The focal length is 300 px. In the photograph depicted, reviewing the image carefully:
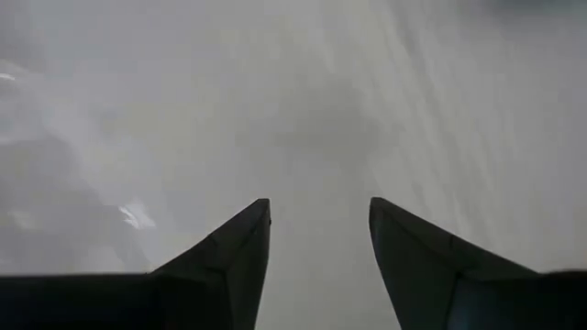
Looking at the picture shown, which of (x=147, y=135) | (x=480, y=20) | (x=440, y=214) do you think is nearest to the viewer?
(x=480, y=20)

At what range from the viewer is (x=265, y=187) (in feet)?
0.869

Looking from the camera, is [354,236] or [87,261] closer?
[354,236]

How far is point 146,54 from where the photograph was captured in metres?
0.258

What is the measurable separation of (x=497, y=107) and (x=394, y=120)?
0.076 metres

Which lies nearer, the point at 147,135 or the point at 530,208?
the point at 530,208

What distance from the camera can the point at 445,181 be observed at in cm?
24.0

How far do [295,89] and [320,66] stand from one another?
2.7 cm

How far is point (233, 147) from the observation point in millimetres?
262

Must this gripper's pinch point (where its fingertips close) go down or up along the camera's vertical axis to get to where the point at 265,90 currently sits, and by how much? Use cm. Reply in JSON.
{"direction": "up", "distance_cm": 8.0}

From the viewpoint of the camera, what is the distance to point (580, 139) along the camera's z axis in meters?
0.219

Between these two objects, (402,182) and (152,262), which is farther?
(152,262)

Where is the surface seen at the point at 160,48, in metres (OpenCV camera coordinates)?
(-0.113, -0.100, 0.255)

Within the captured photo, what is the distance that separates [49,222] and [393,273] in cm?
36.6

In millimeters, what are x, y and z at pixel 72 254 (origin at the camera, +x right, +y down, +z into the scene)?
(-234, 97, 315)

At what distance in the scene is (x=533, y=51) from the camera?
0.213 meters

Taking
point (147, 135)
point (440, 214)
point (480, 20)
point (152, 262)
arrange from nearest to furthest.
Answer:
1. point (480, 20)
2. point (440, 214)
3. point (147, 135)
4. point (152, 262)

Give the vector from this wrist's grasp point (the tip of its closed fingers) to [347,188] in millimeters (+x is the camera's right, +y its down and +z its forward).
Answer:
(37, 2, 144)

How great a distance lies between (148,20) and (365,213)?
24.8 centimetres

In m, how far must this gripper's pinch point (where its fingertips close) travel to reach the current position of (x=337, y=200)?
0.151

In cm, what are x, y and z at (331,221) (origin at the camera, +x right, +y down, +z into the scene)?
(3.5, 5.0, 26.1)

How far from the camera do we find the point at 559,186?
22.7cm

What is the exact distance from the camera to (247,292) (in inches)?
2.87

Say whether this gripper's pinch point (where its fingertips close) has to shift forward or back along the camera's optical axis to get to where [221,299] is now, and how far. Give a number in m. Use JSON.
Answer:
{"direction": "back", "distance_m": 0.055}

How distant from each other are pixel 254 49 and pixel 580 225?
0.962 ft

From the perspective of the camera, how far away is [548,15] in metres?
0.207

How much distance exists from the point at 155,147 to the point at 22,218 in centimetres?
18.5
